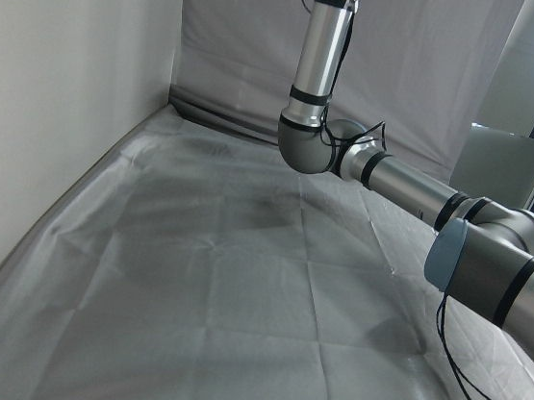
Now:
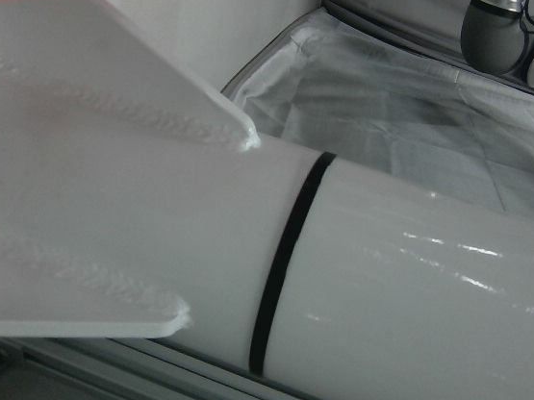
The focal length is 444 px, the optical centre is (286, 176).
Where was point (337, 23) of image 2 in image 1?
[181, 123]
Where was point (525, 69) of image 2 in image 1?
[338, 169]
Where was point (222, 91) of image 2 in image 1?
[26, 237]
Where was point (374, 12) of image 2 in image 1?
[220, 106]
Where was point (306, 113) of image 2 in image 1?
[129, 239]
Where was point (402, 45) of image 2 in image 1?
[249, 136]
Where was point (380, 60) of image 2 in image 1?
[223, 158]
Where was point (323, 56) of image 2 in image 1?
[160, 164]
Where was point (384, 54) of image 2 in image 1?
[228, 150]
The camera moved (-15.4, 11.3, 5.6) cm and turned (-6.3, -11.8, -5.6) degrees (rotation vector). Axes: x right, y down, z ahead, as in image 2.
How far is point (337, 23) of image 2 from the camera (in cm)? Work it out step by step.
In image 1: (181, 123)
Lens distortion: small
Corrected for the turn = (181, 123) rotated by (6.3, 11.8, 5.6) degrees = (281, 69)
Parallax in x = 281 - 337 = -56 px
Pixels from centre = 281 - 286 = -5 px
Depth = (focal length × move right - pixels from centre × move ahead) / parallax = (444 × (-15.4) - (-5) × 5.6) / (-56) = (-6837.6 - (-28)) / (-56) = -6809.6 / (-56) = 121.6 cm
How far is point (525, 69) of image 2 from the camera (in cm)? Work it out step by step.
In image 1: (338, 169)
Lens distortion: small
Corrected for the turn = (338, 169) rotated by (6.3, 11.8, 5.6) degrees = (438, 128)
Parallax in x = 438 - 525 = -87 px
Pixels from centre = 438 - 286 = 152 px
Depth = (focal length × move right - pixels from centre × move ahead) / parallax = (444 × (-15.4) - 152 × 5.6) / (-87) = (-6837.6 - 851.2) / (-87) = -7688.8 / (-87) = 88.4 cm
